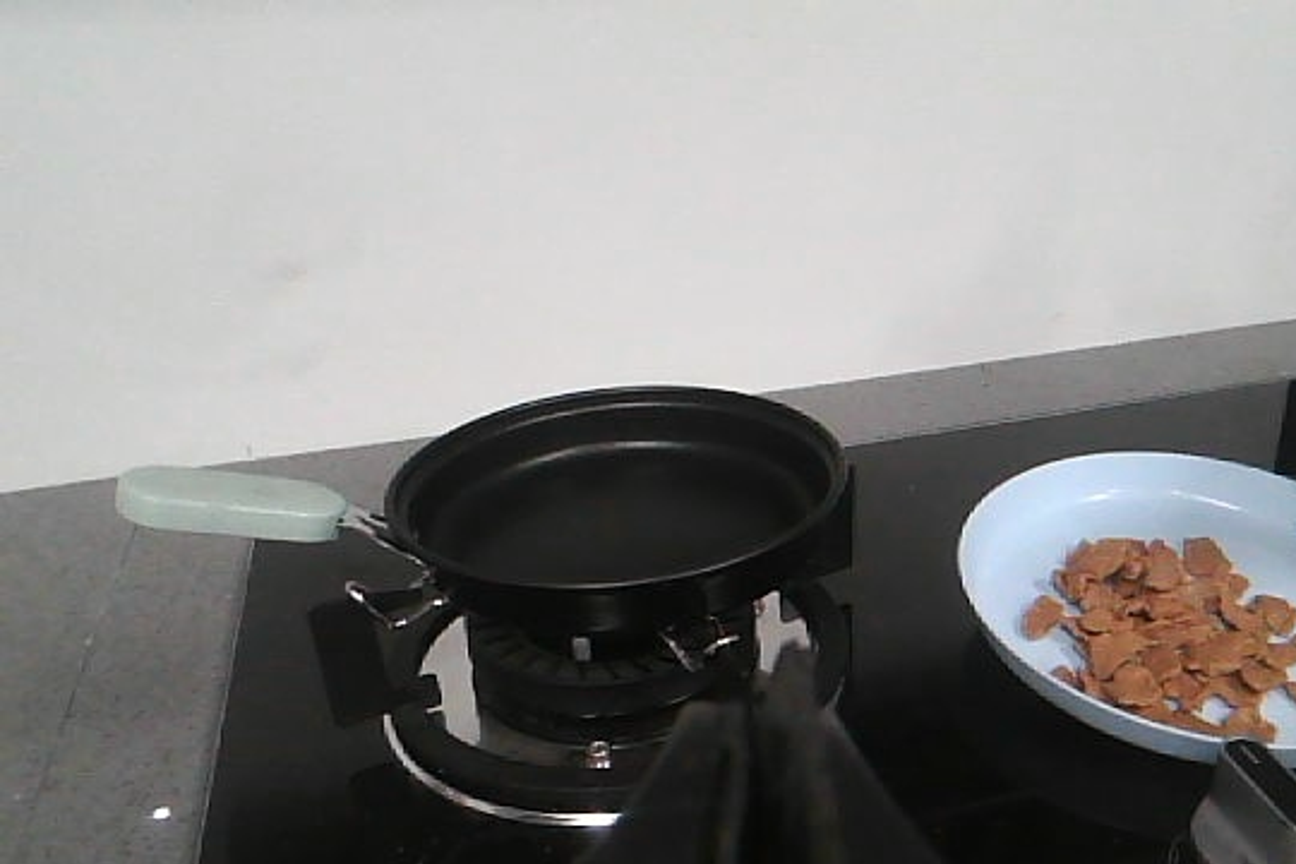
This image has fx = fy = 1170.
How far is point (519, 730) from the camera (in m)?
0.41
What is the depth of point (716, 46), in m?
0.62
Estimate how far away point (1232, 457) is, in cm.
62.9
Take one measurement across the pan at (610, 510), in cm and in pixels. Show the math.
Physical size ≈ 19.0 cm
Edges: (247, 535), (841, 496)
Size in the image = sqrt((841 - 247)^2 + (535 - 496)^2) = 595 px
